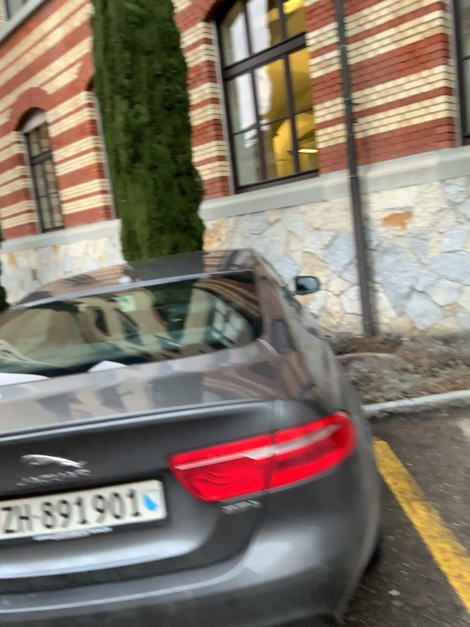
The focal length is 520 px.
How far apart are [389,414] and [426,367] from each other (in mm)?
674

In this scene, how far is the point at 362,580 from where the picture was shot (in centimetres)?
210

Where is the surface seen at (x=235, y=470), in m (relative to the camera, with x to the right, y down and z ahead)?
(0.00, 0.43, 1.37)

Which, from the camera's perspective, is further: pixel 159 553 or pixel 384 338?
pixel 384 338

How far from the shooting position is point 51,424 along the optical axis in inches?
51.8

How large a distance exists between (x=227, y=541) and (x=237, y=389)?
397mm

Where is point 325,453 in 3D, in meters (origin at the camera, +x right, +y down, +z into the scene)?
(0.25, 0.40, 1.43)

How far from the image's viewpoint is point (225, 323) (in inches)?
79.6

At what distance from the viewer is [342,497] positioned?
1.54 m

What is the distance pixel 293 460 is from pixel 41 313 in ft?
4.36

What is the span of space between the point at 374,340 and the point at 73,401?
3683 mm

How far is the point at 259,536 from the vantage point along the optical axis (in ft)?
4.46

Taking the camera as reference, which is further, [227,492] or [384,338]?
[384,338]

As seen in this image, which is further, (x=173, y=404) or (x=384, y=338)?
(x=384, y=338)

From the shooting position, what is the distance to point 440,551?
2186 mm

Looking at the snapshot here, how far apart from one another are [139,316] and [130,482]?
83cm

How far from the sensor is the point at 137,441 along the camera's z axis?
4.35 ft

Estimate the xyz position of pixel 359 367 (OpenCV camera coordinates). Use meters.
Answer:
(1.01, 0.49, 4.18)

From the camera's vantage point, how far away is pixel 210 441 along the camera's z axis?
4.35 ft

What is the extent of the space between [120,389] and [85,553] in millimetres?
435

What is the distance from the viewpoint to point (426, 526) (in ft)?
7.79
